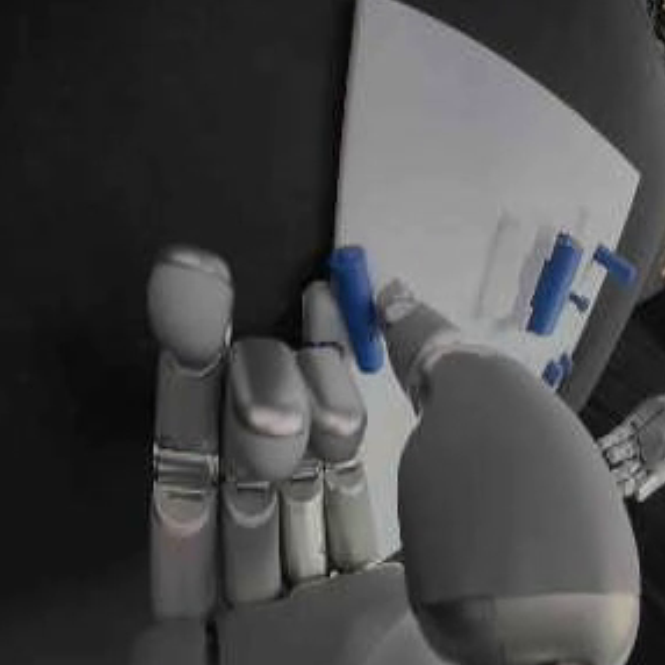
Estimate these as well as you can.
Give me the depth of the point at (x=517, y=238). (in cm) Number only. 16.8
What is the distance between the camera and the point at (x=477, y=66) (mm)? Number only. 118
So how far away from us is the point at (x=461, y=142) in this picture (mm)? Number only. 133
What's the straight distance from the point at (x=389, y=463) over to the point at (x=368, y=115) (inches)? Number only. 7.2
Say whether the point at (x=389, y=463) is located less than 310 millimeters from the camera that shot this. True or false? true
